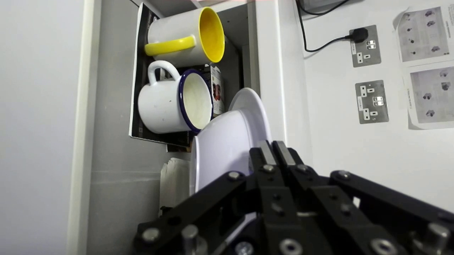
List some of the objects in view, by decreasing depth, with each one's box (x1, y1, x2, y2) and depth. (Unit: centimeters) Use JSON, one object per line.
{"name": "black power plug", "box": [345, 27, 369, 43], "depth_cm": 86.5}
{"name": "metal wall socket", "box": [351, 25, 381, 67], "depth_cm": 85.4}
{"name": "metal wall socket", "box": [355, 80, 389, 124], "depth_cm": 82.8}
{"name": "printed paper sheet", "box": [397, 0, 454, 129], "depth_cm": 79.4}
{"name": "black cardboard box", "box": [129, 3, 194, 147], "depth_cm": 34.3}
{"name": "white and yellow mug", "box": [145, 7, 225, 67], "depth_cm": 34.2}
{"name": "white enamel mug", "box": [138, 61, 213, 134], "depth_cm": 33.2}

